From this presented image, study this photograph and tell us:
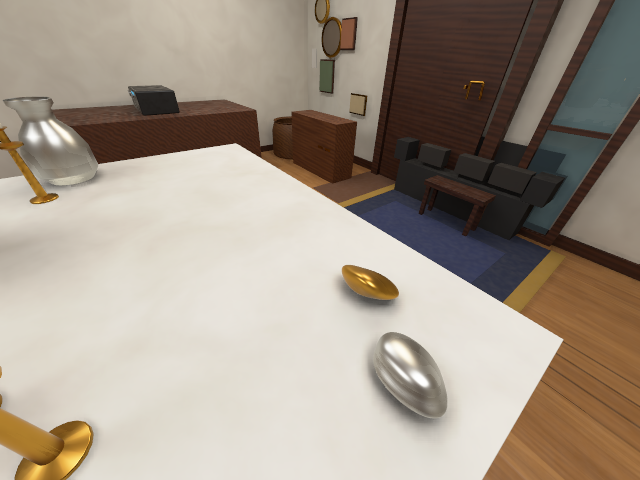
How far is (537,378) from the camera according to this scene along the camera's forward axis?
0.56 metres

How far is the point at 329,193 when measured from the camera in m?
3.17

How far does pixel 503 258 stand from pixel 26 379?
278.0cm

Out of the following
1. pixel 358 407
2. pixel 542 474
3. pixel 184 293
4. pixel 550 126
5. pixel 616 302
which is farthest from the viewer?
pixel 550 126

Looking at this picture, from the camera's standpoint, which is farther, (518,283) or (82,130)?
(82,130)

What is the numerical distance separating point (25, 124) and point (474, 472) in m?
1.99

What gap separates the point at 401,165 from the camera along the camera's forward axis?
10.164 ft

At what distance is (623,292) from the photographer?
1.91 metres

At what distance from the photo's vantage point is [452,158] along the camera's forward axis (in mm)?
2788

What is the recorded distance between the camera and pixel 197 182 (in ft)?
4.49

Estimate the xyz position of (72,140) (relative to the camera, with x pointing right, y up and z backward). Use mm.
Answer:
(-1222, 491, -1243)

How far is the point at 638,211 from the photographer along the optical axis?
1.91 metres

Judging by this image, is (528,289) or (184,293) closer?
(184,293)

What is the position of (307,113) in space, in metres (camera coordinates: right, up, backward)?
(-0.175, 1.773, -3.528)

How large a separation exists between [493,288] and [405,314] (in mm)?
1626

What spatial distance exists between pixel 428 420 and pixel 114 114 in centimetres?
360.7

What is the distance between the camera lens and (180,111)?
9.421 feet

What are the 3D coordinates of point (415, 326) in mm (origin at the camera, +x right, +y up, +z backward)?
(251, -228, -662)

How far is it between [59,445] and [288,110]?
478.5cm

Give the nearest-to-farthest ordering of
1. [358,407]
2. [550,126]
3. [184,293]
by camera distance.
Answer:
[358,407] < [184,293] < [550,126]

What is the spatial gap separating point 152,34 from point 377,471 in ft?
14.17

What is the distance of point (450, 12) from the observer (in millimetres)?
2355

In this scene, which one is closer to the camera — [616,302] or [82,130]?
[616,302]
